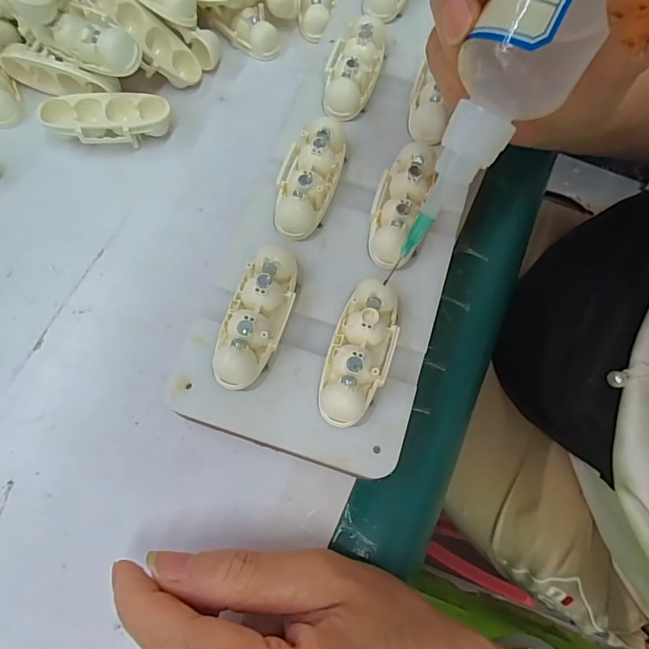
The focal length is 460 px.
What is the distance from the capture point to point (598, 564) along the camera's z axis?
0.325 m

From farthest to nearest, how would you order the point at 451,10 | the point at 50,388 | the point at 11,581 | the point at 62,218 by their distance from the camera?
the point at 62,218 → the point at 50,388 → the point at 11,581 → the point at 451,10

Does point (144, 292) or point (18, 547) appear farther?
point (144, 292)

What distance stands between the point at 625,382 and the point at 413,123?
0.623ft

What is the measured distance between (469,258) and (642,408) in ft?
0.447

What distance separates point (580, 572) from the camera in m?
0.332

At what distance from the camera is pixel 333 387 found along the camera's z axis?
7.12 inches

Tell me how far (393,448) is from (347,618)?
6.2 cm

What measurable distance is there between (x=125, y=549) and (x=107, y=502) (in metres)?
0.020

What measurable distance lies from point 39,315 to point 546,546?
1.196 feet

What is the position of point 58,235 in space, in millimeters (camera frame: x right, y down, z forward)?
(-135, -45, 234)

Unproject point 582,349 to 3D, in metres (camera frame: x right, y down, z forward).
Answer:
(0.160, 0.015, 0.286)

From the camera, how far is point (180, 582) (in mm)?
151

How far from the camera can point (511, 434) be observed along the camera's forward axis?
1.148 ft

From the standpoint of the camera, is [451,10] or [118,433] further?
[118,433]

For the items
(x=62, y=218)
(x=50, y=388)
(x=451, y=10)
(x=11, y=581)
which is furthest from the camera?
(x=62, y=218)

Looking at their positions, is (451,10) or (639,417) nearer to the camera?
(451,10)

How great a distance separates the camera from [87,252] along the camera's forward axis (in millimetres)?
229

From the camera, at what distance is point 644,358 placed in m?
0.266

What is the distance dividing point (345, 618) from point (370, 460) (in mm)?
56

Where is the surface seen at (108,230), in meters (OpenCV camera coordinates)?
(-0.110, -0.048, 0.233)

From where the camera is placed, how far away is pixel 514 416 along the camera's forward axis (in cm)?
35.4

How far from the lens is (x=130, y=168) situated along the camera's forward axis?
0.246m
